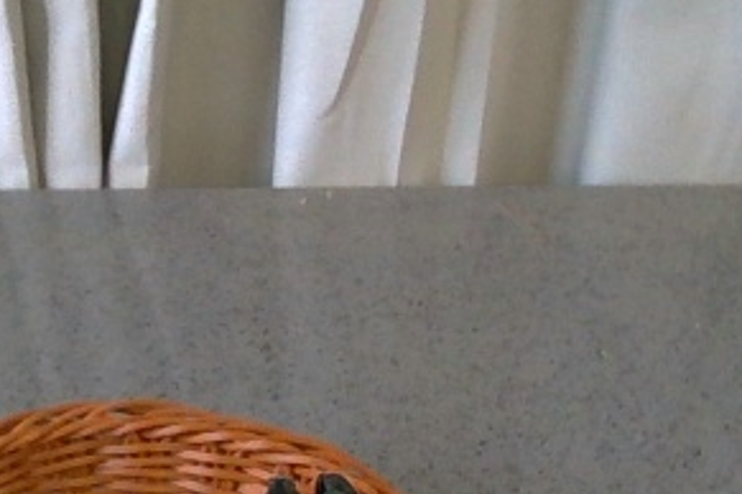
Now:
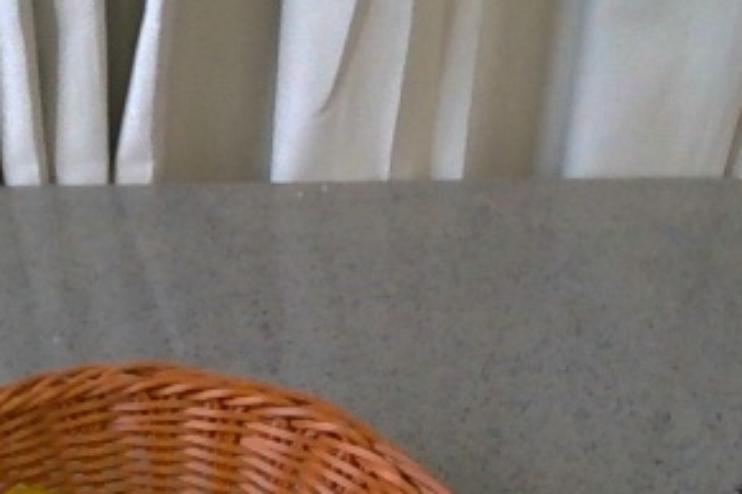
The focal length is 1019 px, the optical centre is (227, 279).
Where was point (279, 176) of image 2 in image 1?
[281, 181]
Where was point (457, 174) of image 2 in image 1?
[470, 180]
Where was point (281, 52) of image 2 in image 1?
[284, 51]
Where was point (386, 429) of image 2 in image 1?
[396, 466]
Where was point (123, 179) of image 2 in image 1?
[117, 183]
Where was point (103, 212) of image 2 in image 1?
[95, 219]
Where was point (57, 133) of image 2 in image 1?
[47, 133]
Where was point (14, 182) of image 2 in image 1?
[1, 185]
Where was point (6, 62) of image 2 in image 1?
out of view
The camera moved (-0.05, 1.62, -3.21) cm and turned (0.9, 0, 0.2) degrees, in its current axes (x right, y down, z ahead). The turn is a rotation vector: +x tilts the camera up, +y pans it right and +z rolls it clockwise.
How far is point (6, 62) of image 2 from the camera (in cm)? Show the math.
Same point in image 1: out of view, so can't triangulate
Depth ≈ 60.0 cm
